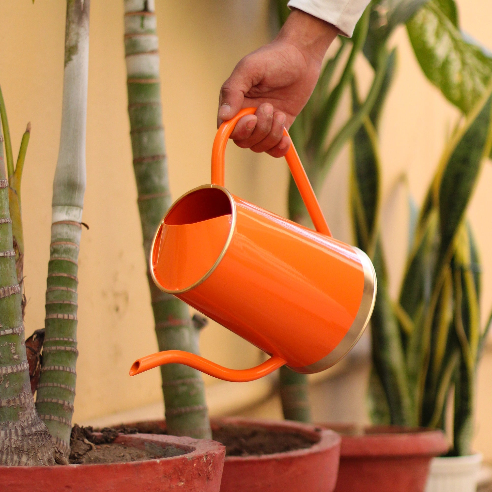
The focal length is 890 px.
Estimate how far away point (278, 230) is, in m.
0.867
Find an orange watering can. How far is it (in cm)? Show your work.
Location: (261, 275)
Edges: (169, 210), (354, 344)
Size in pixels = √((354 - 169)² + (344 - 210)²) = 228 px
Real size ≈ 22.2 cm
Depth = focal length · real size / size in pixels = 890 · 22.2 / 228 = 86.7 cm
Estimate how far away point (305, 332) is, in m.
0.878
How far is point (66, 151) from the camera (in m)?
0.964
